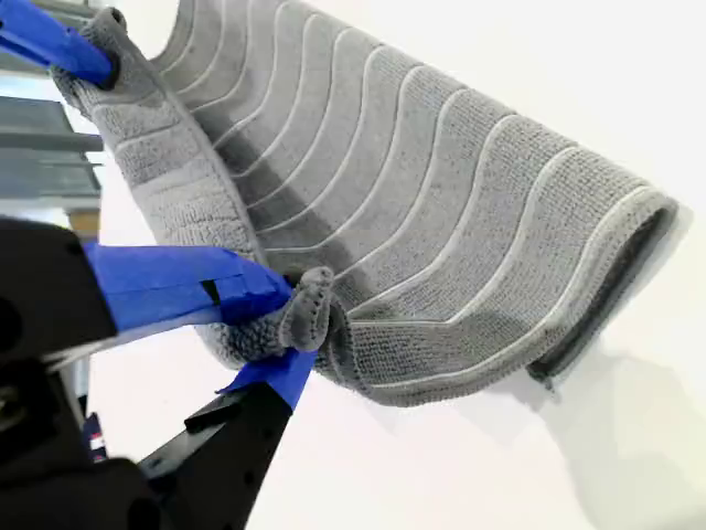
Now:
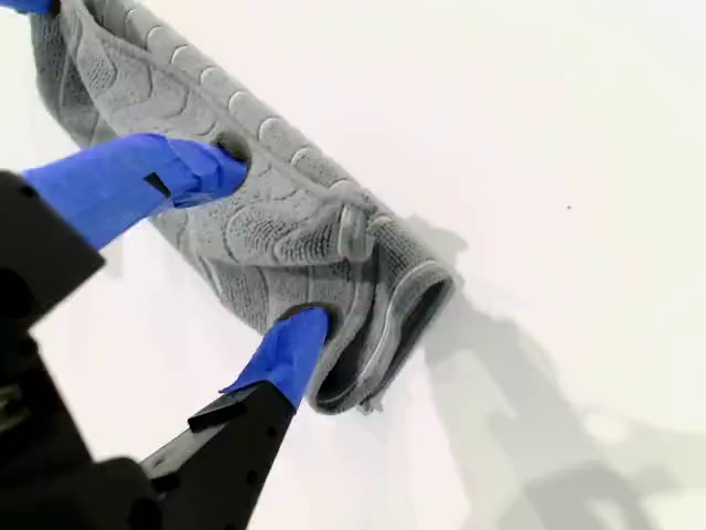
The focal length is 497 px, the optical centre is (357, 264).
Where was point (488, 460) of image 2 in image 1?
out of view
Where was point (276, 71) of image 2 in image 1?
[418, 43]
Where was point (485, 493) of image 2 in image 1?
out of view
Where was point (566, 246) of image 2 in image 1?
out of view
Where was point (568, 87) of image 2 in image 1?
out of view
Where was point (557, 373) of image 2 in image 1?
out of view
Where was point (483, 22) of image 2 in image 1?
out of view
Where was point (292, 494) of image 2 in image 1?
[459, 505]
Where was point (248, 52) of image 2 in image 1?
[385, 31]
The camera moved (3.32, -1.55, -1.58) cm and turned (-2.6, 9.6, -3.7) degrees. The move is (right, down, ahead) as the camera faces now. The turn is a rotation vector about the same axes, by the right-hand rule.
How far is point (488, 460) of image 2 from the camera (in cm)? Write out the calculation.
Match in image 1: out of view, so can't triangulate
Estimated depth ≈ 18.2 cm
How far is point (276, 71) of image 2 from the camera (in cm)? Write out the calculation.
Match in image 1: (418, 43)
Lens distortion: small
Corrected for the turn = (418, 43) rotated by (2.6, -9.6, 3.7) degrees = (350, 19)
Shift in x = 350 − 276 = 74 px
Pixels from centre = 350 − 357 = -7 px
Depth = (focal length × move right − pixels from centre × move ahead) ÷ shift = (497 × 3.32 − (-7) × (-1.58)) ÷ 74 = (1650.04 − 11.06) ÷ 74 = 1638.98 ÷ 74 = 22.1 cm
